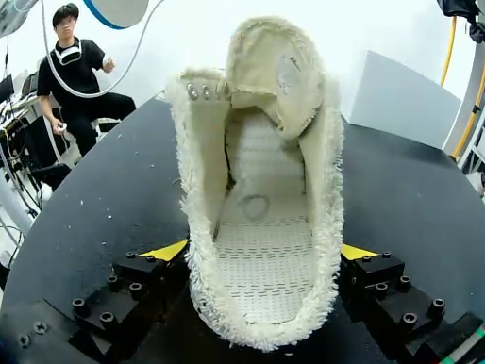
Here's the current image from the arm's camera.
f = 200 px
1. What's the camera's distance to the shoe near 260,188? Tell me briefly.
Maybe 0.153 m.
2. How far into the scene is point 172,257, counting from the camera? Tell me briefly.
0.085 m or so.
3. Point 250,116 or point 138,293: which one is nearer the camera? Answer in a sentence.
I'd say point 138,293.
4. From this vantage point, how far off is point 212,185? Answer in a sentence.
The depth is 0.133 m.
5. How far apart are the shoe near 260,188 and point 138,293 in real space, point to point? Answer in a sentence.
The distance is about 0.115 m.
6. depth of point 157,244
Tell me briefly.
Approximately 0.125 m.
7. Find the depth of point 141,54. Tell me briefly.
Around 1.270 m.
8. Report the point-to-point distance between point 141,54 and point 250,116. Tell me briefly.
~1.727 m
